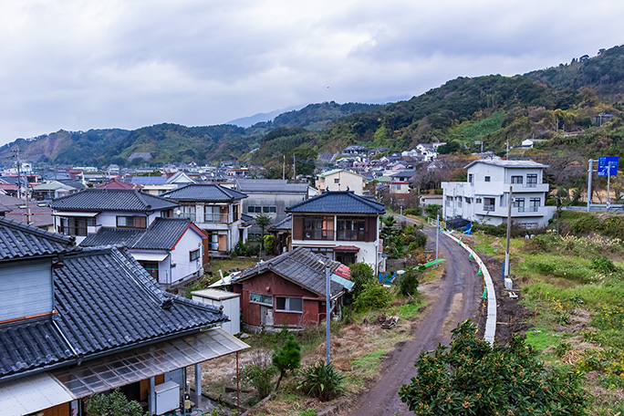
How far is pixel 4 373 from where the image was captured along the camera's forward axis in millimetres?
6758

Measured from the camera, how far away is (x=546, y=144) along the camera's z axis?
59.5 m

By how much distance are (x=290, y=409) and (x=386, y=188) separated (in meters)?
53.5

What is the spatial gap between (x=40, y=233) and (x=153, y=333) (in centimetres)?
294

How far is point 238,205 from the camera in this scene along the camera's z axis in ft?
116

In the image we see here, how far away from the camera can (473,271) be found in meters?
24.5

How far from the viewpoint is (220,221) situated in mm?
33688

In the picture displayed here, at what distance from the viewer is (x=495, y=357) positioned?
6.78m

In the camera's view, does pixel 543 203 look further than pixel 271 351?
Yes

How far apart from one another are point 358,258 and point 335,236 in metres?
1.95

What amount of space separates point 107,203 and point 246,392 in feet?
66.7

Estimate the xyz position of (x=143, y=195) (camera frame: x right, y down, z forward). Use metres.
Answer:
(-11.20, -0.82, 28.31)

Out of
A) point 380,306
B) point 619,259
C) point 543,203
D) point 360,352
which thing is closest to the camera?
point 360,352

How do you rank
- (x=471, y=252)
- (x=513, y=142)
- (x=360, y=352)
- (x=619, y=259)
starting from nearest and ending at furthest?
(x=360, y=352), (x=619, y=259), (x=471, y=252), (x=513, y=142)

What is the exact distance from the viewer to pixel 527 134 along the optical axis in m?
73.4

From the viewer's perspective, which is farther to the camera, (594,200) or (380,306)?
(594,200)

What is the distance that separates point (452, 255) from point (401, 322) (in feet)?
46.4

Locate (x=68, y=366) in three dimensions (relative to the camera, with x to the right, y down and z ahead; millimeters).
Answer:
(-4518, 2942, 7910)

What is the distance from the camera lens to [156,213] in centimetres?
2733

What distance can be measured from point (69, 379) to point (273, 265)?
34.1 ft

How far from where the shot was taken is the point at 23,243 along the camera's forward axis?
7898 millimetres

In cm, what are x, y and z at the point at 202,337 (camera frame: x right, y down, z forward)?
(-255, 302, 996)

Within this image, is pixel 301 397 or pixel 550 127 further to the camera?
pixel 550 127
